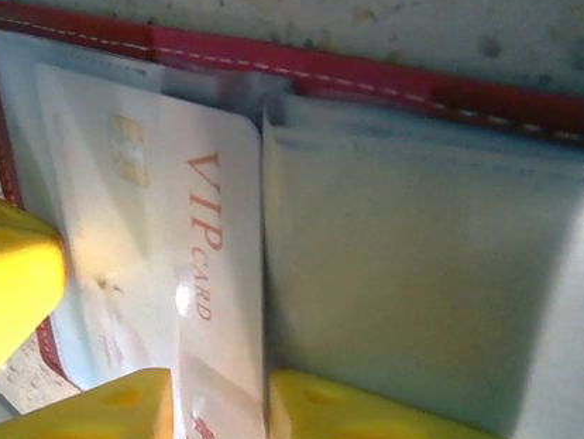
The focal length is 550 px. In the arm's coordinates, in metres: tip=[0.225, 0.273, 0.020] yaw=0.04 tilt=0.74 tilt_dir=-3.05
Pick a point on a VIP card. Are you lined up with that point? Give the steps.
VIP card: pixel (182, 227)
Where the gripper would land, going straight down: (237, 381)
Gap right in the picture ≈ -0.012 m
Gap up in the picture ≈ 0.025 m
Picture right, in the arm's axes = (cos(yaw), sin(yaw)) = (cos(0.04), sin(0.04)) = (0.999, 0.040)
Picture up, in the arm's axes = (-sin(yaw), cos(yaw)) = (-0.040, 0.999)
Move = gap right × picture right + gap up × picture up = -0.012 × (0.999, 0.040) + 0.025 × (-0.040, 0.999) = (-0.013, 0.024) m
Goal = tip + move = (0.225, 0.273) + (-0.013, 0.024) = (0.212, 0.297) m
Distance to move = √((-0.013)² + 0.024²) = 0.027 m
Lined up (within 0.02 m)? 0.027 ≥ 0.02, so no
